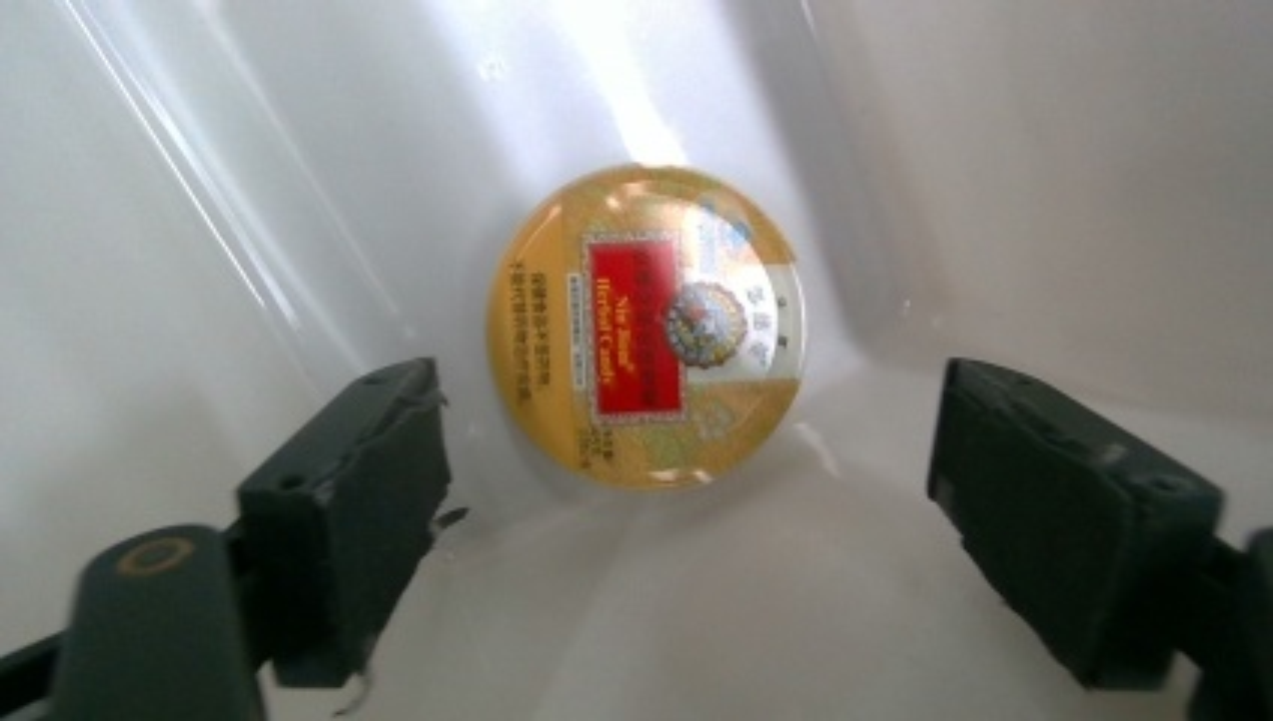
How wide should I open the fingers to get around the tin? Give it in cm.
7.2
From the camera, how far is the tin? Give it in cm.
14.7
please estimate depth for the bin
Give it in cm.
15.0
